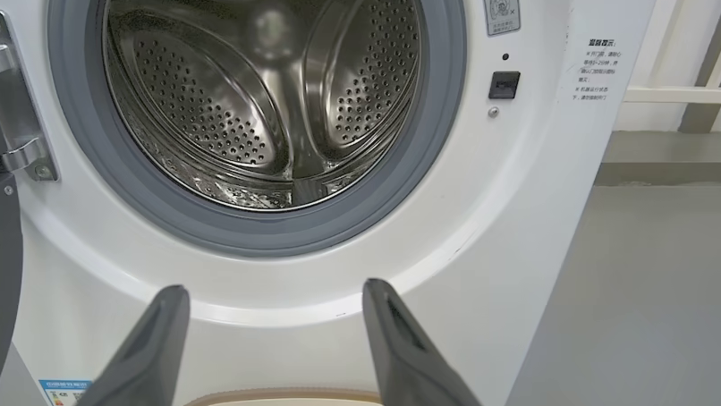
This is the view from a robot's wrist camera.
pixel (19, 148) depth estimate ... 0.307 metres
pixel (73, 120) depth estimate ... 0.325 metres
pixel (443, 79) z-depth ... 0.362 metres
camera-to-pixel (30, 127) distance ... 0.316 metres
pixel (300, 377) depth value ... 0.491 metres
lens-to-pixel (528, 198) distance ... 0.410 metres
